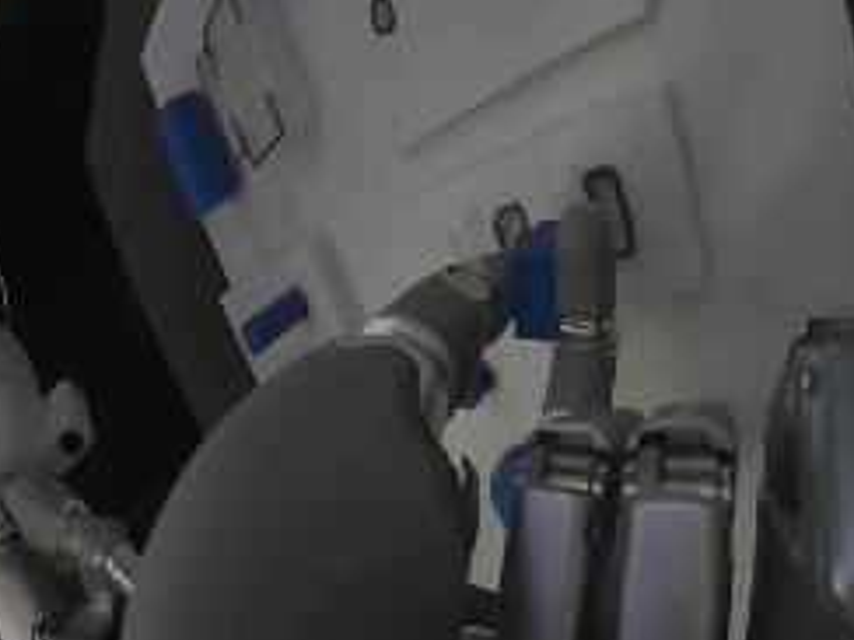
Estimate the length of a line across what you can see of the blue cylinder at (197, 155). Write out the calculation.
Real span ≈ 6.0 cm
Opposite edges: (178, 99), (216, 208)
Span in the image = √((216 − 178)² + (208 − 99)²) = 115 px
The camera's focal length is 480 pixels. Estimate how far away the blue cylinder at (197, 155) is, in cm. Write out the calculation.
Distance from the camera = focal length × real span ÷ span in the image = 480 × 6.0 ÷ 115 = 25.0 cm
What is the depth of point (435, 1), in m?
0.14
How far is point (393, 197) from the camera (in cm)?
20.6
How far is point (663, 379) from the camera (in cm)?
16.9
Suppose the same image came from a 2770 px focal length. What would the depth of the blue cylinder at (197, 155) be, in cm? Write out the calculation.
Distance from the camera = focal length × real span ÷ span in the image = 2770 × 6.0 ÷ 115 = 144.5 cm
